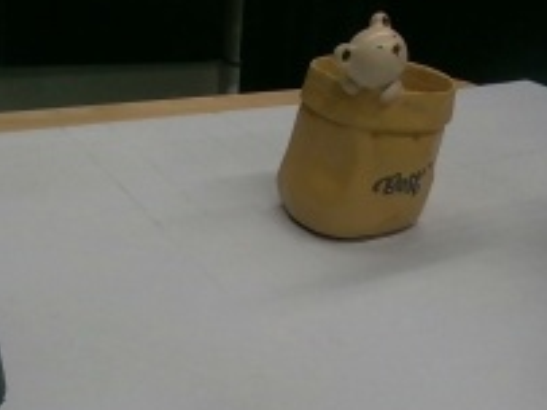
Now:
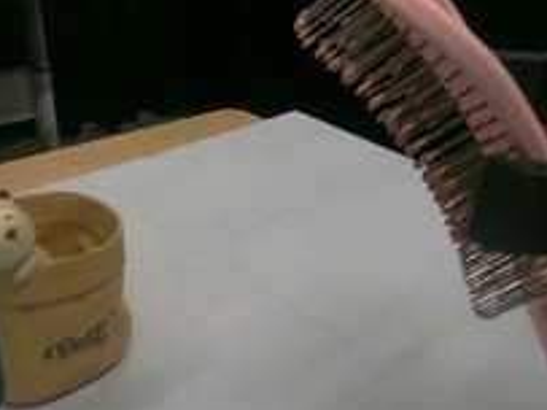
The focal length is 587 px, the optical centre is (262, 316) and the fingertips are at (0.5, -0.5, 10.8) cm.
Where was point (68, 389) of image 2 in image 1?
[375, 233]
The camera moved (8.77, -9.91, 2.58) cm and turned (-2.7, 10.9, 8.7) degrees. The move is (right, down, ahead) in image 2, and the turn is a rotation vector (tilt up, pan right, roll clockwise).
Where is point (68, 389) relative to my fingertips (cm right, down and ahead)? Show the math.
In image 1: (375, 233)
Lens distortion: small
Without the rotation = (375, 233) rotated by (2.7, -10.9, -8.7) degrees = (247, 199)
Disparity in y = 199 - 389 = -190 px
Pixels from centre = 199 - 316 = -117 px
Depth = (focal length · move down - pixels from centre · move ahead) / disparity = (587 · (-9.91) - (-117) · 2.58) / (-190) = (-5817.17 - (-301.86)) / (-190) = -5515.31 / (-190) = 29.0 cm
Right of the camera = (x - centre x) · depth / focal length = (68 - 262) · 29.0 / 587 = -9.6 cm
Down from the camera = (y - centre y) · depth / focal length = (389 - 316) · 29.0 / 587 = 3.6 cm
From the fingertips = (right, down, depth) - fingertips = (-9.6, 3.6, 29.0) - (0.5, -0.5, 10.8) = (-10.1, 4.1, 18.2) cm
Is that point where the fingertips would close? no
